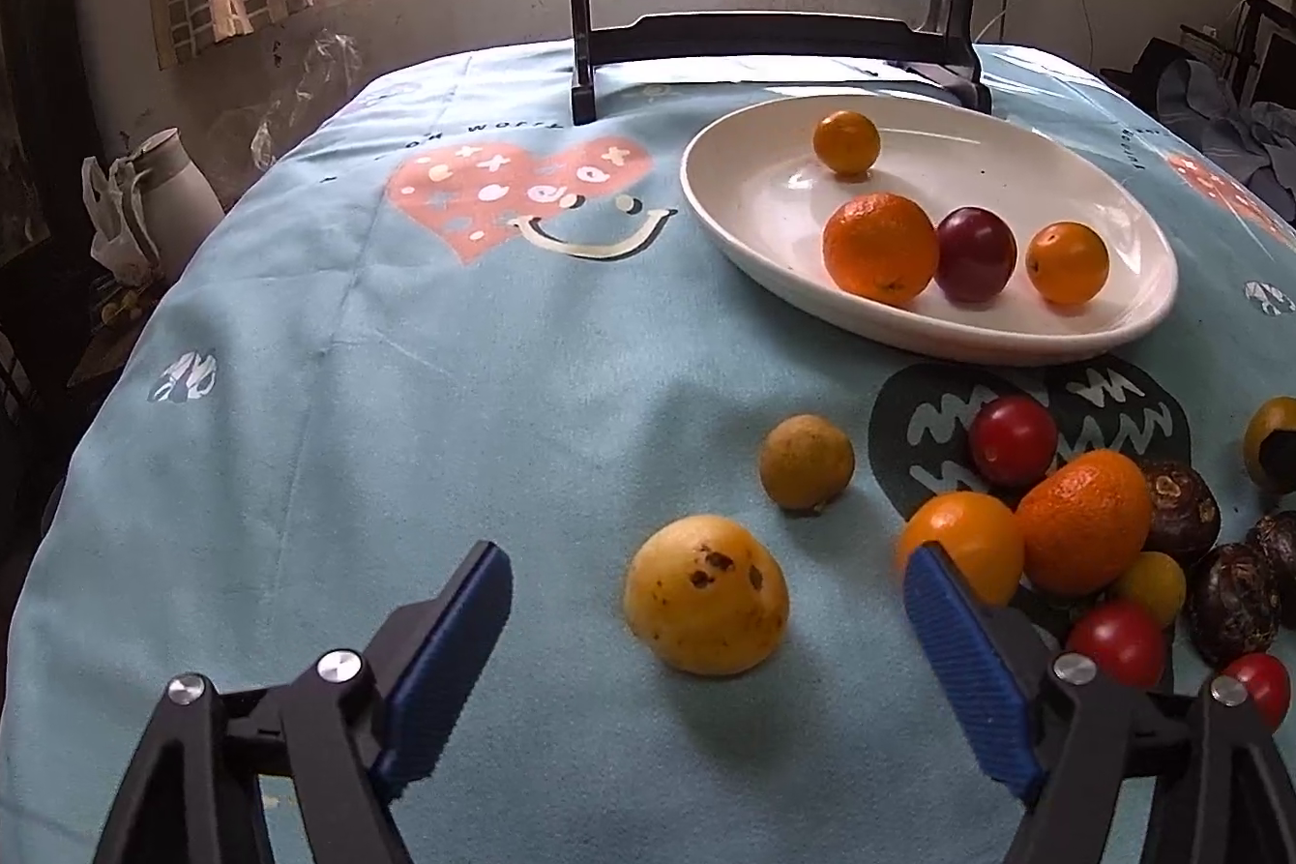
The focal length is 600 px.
Comparing how far the white oval plate and the spotted yellow fruit near (706, 595) are from the camera, the farther is the white oval plate.
The small tan fruit near (805, 463) lies at roughly 16.3cm from the camera.
The breadth of the small tan fruit near (805, 463) is about 2.8cm.
The distance separating the spotted yellow fruit near (706, 595) and the white oval plate near (774, 227) is roughly 19.9cm.
